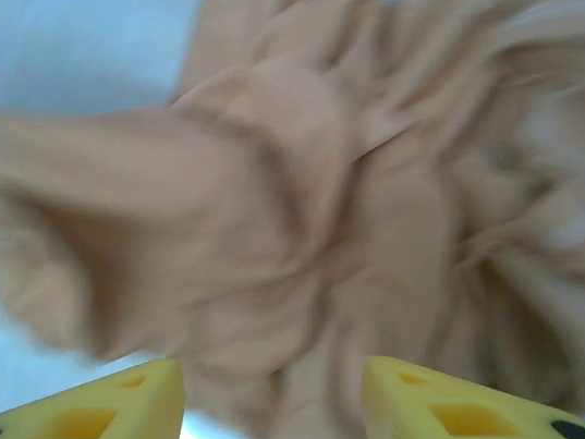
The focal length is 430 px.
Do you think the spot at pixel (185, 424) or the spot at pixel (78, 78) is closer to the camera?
spot at pixel (185, 424)

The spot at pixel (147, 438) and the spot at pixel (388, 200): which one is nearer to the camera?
spot at pixel (147, 438)

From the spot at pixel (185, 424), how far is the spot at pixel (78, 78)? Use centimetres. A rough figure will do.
25

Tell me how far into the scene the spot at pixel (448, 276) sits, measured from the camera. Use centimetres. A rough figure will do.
19

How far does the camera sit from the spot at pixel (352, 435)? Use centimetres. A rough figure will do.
18

